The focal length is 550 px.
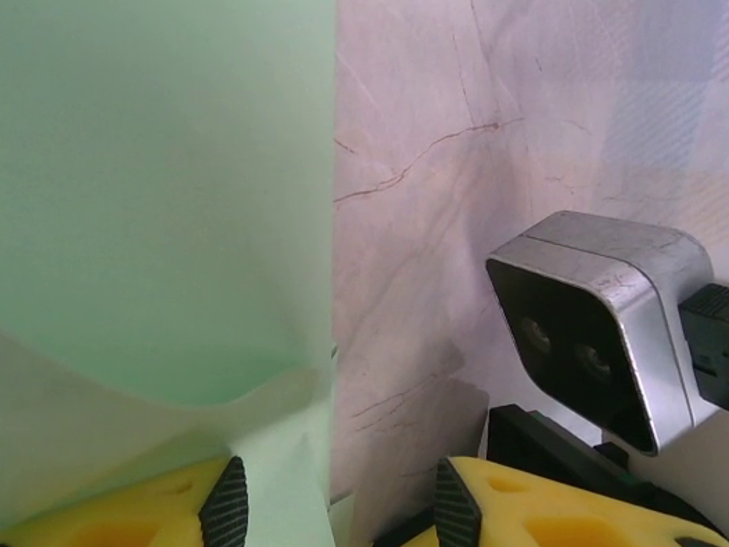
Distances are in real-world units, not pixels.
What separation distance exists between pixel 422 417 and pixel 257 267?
7.3cm

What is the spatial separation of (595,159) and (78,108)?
167 millimetres

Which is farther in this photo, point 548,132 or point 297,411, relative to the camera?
point 548,132

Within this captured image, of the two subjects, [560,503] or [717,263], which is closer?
[560,503]

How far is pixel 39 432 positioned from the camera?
2.59 inches

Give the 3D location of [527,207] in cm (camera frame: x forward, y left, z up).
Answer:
(15.5, -4.5, 1.9)

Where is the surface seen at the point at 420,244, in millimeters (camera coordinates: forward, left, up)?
(120, -12, 6)

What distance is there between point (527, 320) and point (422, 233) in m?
0.03

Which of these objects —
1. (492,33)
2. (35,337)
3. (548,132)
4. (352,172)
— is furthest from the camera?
(548,132)

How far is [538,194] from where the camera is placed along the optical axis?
0.16 m

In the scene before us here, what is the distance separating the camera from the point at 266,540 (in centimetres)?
10.3

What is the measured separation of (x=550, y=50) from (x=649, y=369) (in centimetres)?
8.6

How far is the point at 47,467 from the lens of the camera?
0.222ft

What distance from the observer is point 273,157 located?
83 mm

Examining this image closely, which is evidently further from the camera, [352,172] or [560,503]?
[352,172]

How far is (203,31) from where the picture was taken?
70mm

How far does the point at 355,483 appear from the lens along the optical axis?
0.12 meters

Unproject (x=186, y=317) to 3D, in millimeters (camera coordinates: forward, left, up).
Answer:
(78, 26, -7)

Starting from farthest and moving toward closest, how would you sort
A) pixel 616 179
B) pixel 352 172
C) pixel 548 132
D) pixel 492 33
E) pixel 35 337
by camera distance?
1. pixel 616 179
2. pixel 548 132
3. pixel 492 33
4. pixel 352 172
5. pixel 35 337

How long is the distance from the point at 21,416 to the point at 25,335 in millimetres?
10

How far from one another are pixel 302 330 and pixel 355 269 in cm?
1.6

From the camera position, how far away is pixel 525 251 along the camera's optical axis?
121 millimetres

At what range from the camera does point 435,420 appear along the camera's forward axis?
146 mm
